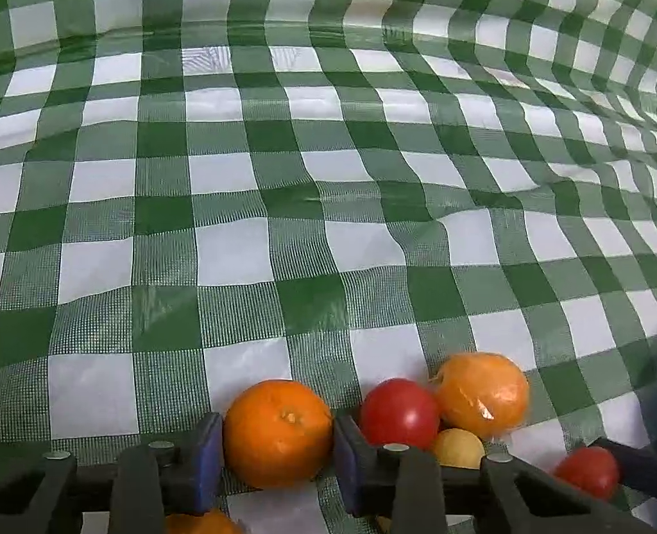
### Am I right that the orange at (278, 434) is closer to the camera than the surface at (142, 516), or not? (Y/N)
N

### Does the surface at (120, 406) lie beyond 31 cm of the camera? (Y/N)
N

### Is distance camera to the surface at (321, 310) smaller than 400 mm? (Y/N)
Y

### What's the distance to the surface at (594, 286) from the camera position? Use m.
0.248 m

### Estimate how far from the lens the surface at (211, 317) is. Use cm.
18.4 cm

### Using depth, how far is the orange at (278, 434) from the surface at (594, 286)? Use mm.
210 mm

